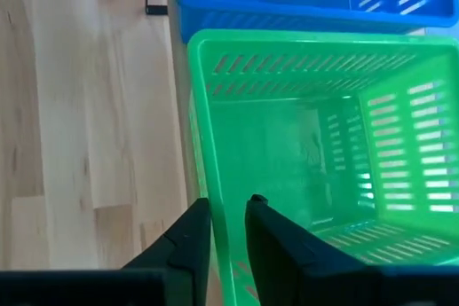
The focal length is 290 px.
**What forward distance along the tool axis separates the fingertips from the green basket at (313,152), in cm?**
Roughly 8.1 cm.

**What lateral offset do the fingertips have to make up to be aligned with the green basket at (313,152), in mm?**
63 mm to the right, approximately.

